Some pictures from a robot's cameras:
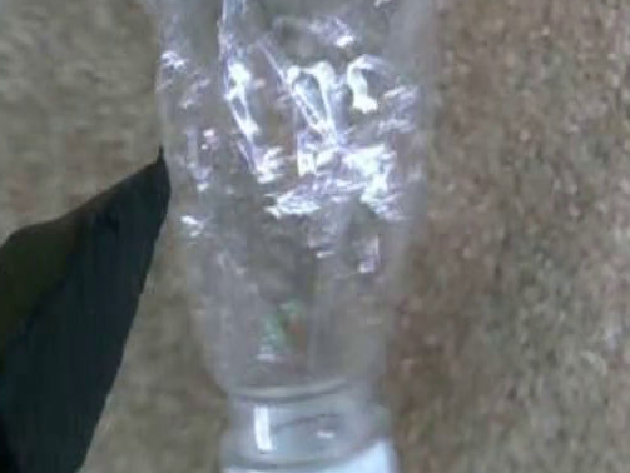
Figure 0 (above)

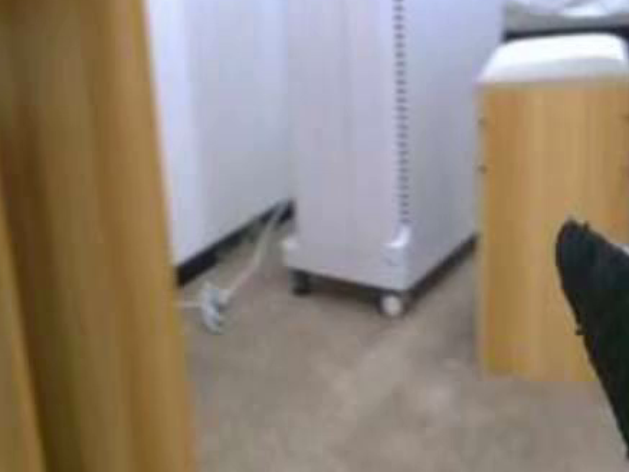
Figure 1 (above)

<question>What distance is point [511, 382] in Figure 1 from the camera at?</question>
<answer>Somewhere near 1.234 m.</answer>
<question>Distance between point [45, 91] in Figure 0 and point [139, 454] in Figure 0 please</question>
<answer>I get 0.057 m.</answer>
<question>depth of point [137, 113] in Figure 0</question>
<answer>Roughly 0.118 m.</answer>
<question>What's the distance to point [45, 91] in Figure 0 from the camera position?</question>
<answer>It's about 0.118 m away.</answer>
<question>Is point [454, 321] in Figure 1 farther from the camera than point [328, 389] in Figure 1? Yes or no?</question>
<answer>yes</answer>
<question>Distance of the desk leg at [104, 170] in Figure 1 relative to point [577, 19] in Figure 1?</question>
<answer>About 1.897 m.</answer>
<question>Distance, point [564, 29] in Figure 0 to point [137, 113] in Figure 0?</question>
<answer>roughly 0.087 m</answer>
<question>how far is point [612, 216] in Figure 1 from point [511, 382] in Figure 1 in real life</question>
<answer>It comes to 0.260 m.</answer>
